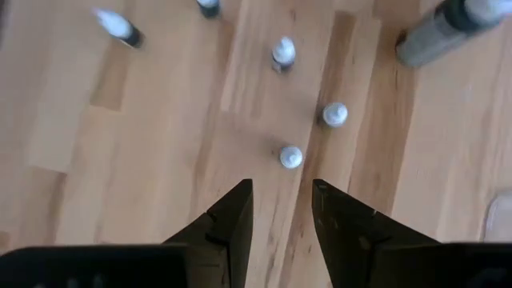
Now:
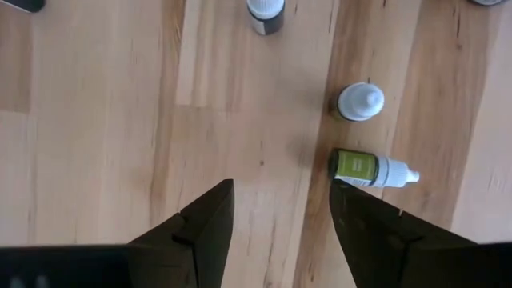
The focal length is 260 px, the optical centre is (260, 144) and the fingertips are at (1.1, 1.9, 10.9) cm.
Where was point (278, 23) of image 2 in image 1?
[289, 68]
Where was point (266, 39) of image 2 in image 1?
[280, 76]
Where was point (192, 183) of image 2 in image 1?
[224, 166]
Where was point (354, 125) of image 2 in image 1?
[332, 130]
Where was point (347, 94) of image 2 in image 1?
[327, 109]
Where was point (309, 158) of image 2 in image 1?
[303, 149]
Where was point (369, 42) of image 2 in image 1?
[343, 82]
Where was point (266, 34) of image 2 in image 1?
[281, 74]
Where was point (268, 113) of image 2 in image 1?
[279, 120]
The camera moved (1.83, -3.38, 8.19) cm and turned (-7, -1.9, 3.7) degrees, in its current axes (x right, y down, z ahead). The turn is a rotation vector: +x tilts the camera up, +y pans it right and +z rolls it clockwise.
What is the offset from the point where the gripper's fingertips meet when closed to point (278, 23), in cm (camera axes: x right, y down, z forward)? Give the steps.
Match in image 1: (289, 68)
Lens distortion: small
With the camera's turn undone = (289, 68) rotated by (7, 1.9, -3.7) degrees = (293, 30)
Shift in x = 293 − 278 = 15 px
Pixels from centre = 293 − 260 = 33 px
Depth = (focal length × move right − pixels from centre × move ahead) ÷ shift = (260 × 1.83 − 33 × 8.19) ÷ 15 = (475.8 − 270.27) ÷ 15 = 205.53 ÷ 15 = 13.7 cm
Right of the camera = (x − centre x) × depth ÷ focal length = (278 − 260) × 13.7 ÷ 260 = 0.9 cm
Down from the camera = (y − centre y) × depth ÷ focal length = (23 − 144) × 13.7 ÷ 260 = -6.4 cm
From the fingertips = (right, down, depth) − fingertips = (0.9, -6.4, 13.7) − (1.1, 1.9, 10.9) = (-0.2, -8.3, 2.8) cm
Between the fingers? no
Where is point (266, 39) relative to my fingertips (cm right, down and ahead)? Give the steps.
Match in image 1: (280, 76)
Lens distortion: small
With the camera's turn undone = (280, 76) rotated by (7, 1.9, -3.7) degrees = (284, 39)
Shift in x = 284 − 266 = 18 px
Pixels from centre = 284 − 260 = 24 px
Depth = (focal length × move right − pixels from centre × move ahead) ÷ shift = (260 × 1.83 − 24 × 8.19) ÷ 18 = (475.8 − 196.56) ÷ 18 = 279.24 ÷ 18 = 15.5 cm
Right of the camera = (x − centre x) × depth ÷ focal length = (266 − 260) × 15.5 ÷ 260 = 0.4 cm
Down from the camera = (y − centre y) × depth ÷ focal length = (39 − 144) × 15.5 ÷ 260 = -6.3 cm
From the fingertips = (right, down, depth) − fingertips = (0.4, -6.3, 15.5) − (1.1, 1.9, 10.9) = (-0.7, -8.2, 4.6) cm
Between the fingers? no
